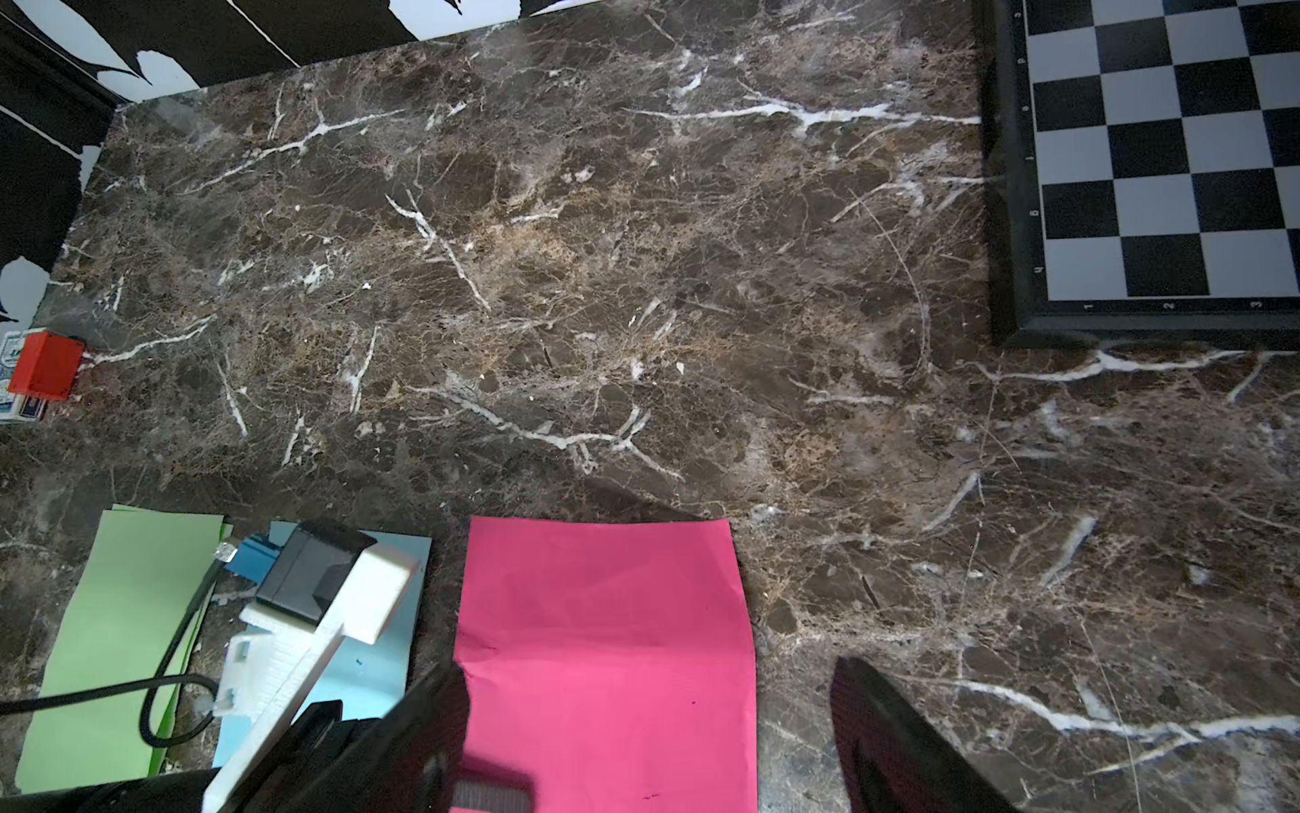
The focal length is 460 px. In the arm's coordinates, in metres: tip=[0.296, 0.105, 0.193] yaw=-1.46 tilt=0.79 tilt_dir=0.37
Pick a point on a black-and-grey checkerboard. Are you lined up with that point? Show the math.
Black-and-grey checkerboard: at (1166, 82)
Where the gripper would land if lowered vertically: (723, 608)
Gap right in the image ≈ 0.252 m
Gap up in the image ≈ 0.258 m
Image right, in the arm's axes = (cos(yaw), sin(yaw)) = (cos(-1.46), sin(-1.46)) = (0.111, -0.994)
Image up, in the arm's axes = (-sin(yaw), cos(yaw)) = (0.994, 0.111)
Move = gap right × image right + gap up × image up = 0.252 × (0.111, -0.994) + 0.258 × (0.994, 0.111) = (0.284, -0.222) m
Goal = tip + move = (0.296, 0.105) + (0.284, -0.222) = (0.580, -0.117) m
Distance to move = √(0.284² + (-0.222)²) = 0.360 m
Lined up (within 0.02 m)? 0.360 ≥ 0.02, so no
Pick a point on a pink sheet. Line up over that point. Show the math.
Pink sheet: at (602, 639)
Where the gripper would land if lowered vertically: (723, 608)
Gap right in the image ≈ -0.067 m
Gap up in the image ≈ -0.016 m
Image right, in the arm's axes = (cos(yaw), sin(yaw)) = (cos(-1.46), sin(-1.46)) = (0.111, -0.994)
Image up, in the arm's axes = (-sin(yaw), cos(yaw)) = (0.994, 0.111)
Move = gap right × image right + gap up × image up = -0.067 × (0.111, -0.994) + (-0.016) × (0.994, 0.111) = (-0.023, 0.065) m
Goal = tip + move = (0.296, 0.105) + (-0.023, 0.065) = (0.273, 0.170) m
Distance to move = √((-0.023)² + 0.065²) = 0.069 m
Lined up already (within 0.02 m)? 0.069 ≥ 0.02, so no
